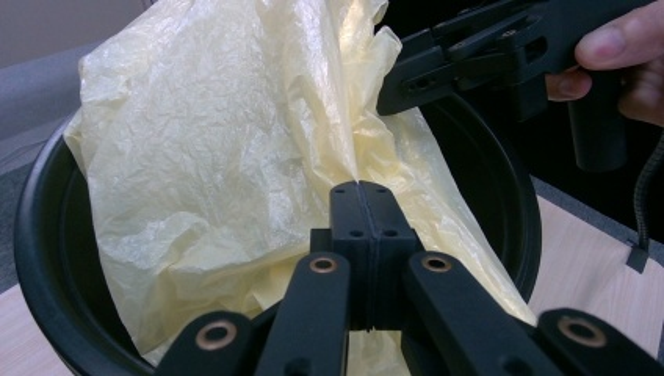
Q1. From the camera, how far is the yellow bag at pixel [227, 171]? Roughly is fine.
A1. 14 centimetres

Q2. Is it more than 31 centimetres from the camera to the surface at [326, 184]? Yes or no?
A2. no

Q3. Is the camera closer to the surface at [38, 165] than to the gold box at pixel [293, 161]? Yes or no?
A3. not in frame

